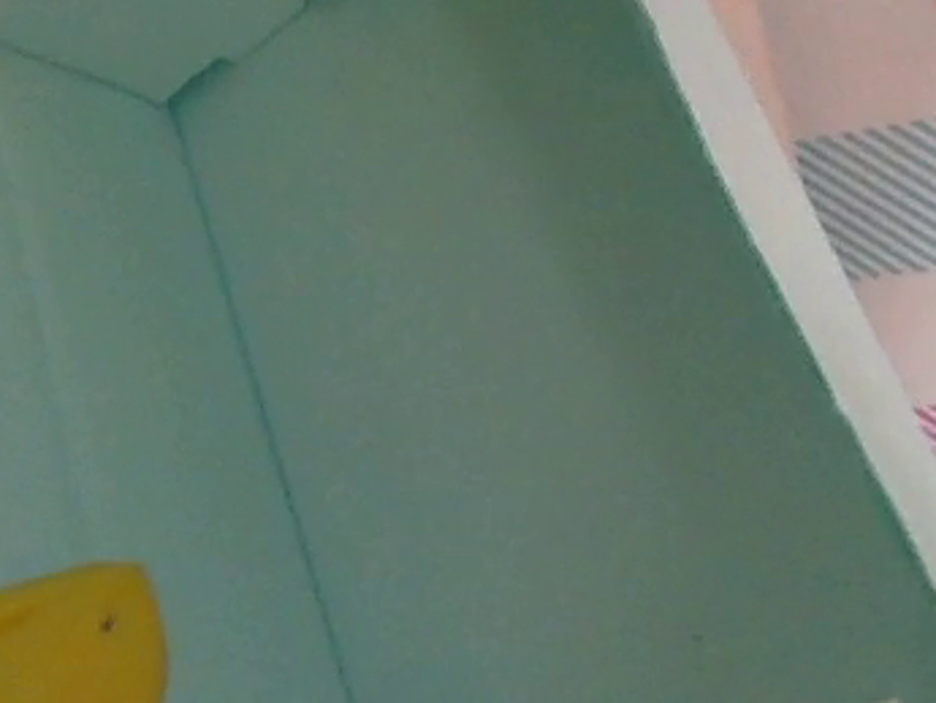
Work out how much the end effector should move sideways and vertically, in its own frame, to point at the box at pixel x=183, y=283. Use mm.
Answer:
77mm left and 34mm down
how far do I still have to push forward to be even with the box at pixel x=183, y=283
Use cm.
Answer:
11.6cm
